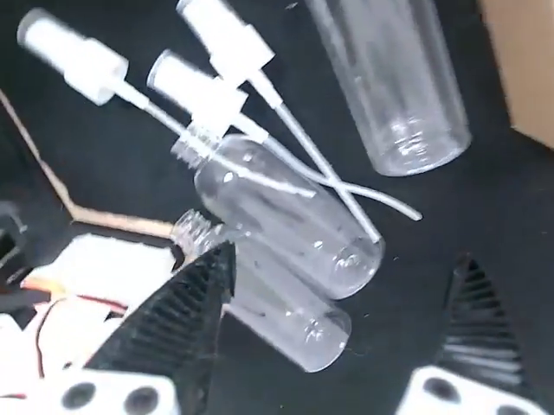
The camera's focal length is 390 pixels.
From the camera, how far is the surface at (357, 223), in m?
0.206m
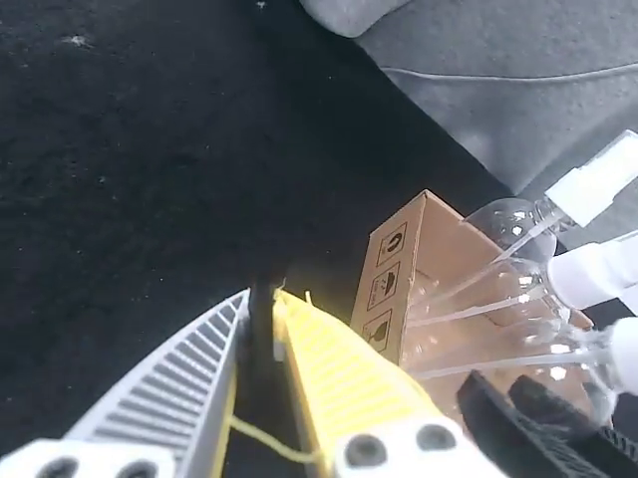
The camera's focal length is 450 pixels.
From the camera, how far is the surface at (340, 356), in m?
0.109m
